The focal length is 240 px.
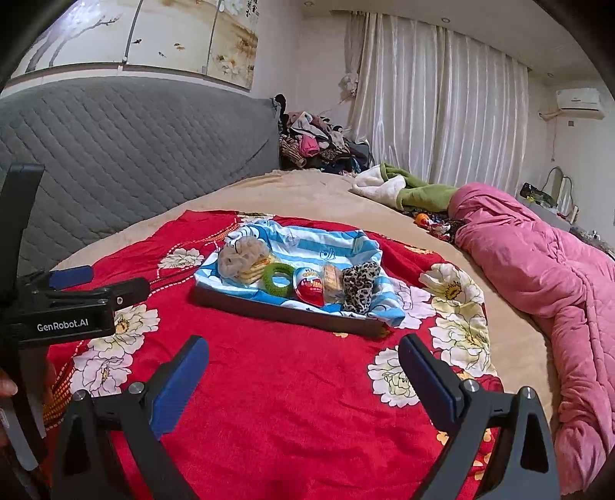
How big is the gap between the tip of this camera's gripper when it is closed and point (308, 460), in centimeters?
15.1

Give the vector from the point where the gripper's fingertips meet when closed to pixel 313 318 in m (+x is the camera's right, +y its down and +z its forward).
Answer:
(0.011, 0.036, 0.211)

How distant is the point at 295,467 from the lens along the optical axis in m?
0.16

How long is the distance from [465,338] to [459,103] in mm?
2818

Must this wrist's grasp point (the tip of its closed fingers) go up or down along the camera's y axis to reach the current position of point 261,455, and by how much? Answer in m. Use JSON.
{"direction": "down", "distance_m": 0.139}

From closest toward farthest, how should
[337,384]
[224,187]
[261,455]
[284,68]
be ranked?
[261,455] → [337,384] → [224,187] → [284,68]

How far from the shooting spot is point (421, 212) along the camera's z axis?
2.963ft

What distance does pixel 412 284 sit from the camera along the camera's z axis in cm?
46.8

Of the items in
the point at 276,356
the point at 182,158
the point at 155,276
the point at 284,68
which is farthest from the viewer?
the point at 284,68

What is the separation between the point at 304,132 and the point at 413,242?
5.201 feet

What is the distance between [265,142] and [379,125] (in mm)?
1435

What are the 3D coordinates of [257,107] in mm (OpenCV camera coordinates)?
(-337, -1137, 1358)

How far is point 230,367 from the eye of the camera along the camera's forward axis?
10.41 inches

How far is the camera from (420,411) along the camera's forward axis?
210 millimetres

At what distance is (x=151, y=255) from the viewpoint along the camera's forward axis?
43.7 cm

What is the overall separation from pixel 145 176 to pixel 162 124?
23.4 cm

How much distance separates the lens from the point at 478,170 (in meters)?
2.04

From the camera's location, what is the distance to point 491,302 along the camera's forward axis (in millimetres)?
448

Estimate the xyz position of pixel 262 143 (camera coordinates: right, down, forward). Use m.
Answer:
(-0.299, -0.868, 1.450)

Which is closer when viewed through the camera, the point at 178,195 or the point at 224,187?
the point at 178,195

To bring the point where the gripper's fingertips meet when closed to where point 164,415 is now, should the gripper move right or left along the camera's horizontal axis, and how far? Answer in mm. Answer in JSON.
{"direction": "left", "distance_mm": 51}

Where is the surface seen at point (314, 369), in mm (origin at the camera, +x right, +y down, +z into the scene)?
(12, 126, 277)

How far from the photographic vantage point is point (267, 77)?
159.9cm

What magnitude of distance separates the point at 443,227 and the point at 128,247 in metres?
0.96

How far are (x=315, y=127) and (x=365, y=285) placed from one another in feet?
6.48

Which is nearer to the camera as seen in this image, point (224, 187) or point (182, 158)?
point (182, 158)

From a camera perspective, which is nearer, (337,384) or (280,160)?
(337,384)
